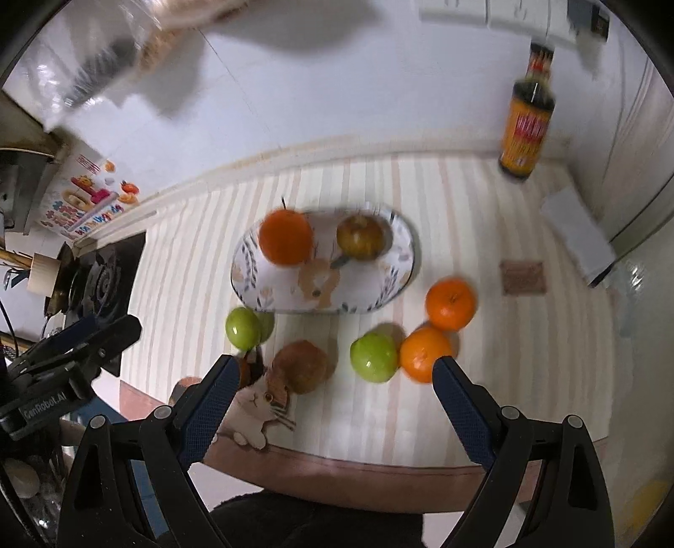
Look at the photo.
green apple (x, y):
243,328
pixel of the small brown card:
522,276
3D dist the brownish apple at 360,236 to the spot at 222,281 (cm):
26.4
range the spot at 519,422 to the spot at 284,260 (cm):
32.3
